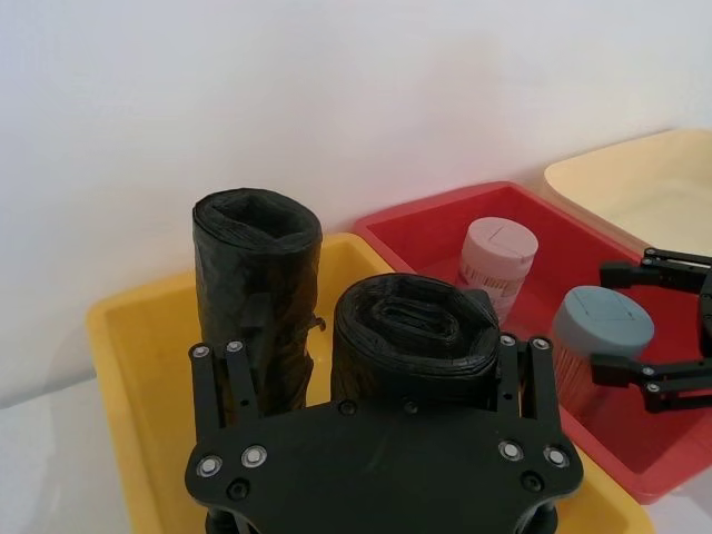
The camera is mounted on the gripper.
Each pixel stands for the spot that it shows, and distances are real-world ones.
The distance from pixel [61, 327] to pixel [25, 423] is six centimetres.
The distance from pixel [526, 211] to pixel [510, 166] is five centimetres.
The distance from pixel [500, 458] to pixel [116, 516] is twenty-two centimetres.
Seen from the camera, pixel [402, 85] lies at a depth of thirty centimetres.
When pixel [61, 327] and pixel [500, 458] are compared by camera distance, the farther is pixel [61, 327].
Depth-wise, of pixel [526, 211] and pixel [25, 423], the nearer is pixel [25, 423].
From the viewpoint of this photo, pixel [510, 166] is forty-three centimetres away.
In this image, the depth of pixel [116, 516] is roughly twenty-three centimetres.
